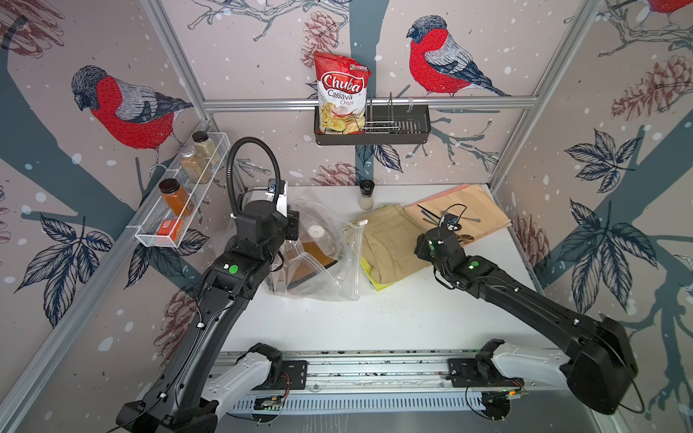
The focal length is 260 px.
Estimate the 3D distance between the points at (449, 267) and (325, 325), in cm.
46.4
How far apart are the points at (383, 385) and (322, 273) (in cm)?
35.7
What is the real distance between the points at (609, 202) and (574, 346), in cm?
49.8
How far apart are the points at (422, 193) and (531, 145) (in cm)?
45.3
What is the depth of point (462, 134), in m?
1.11
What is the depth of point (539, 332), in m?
0.48
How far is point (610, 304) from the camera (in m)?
0.71
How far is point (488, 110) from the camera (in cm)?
102.3
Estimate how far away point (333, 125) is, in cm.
87.8
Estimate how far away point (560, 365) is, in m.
0.48
